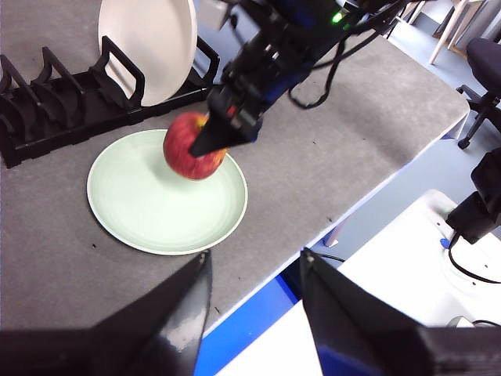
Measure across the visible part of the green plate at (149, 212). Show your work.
Actual span: about 19.7 cm
Edges: (91, 165), (238, 224)
Span in the image = sqrt((238 - 91)^2 + (224 - 165)^2) = 158 px
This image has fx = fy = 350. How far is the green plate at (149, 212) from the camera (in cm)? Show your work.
Depth = focal length * actual span / span in the image = 350 * 19.7 / 158 = 43.6 cm
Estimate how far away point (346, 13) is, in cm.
32.3
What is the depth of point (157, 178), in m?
0.481
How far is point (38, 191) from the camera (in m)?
0.432
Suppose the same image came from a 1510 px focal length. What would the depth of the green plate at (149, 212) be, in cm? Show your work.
Depth = focal length * actual span / span in the image = 1510 * 19.7 / 158 = 188.3 cm
